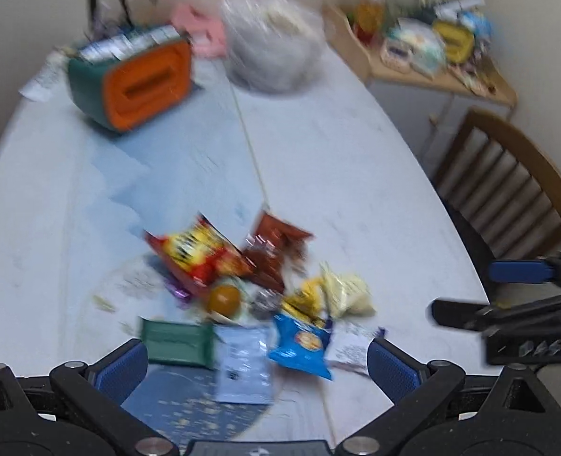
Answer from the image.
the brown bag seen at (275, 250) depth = 41.2 centimeters
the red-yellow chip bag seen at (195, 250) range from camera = 37.6 centimeters
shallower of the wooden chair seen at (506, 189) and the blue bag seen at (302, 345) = The blue bag
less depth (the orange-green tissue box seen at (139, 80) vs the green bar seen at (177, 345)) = The green bar
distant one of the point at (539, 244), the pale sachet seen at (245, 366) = The point at (539, 244)
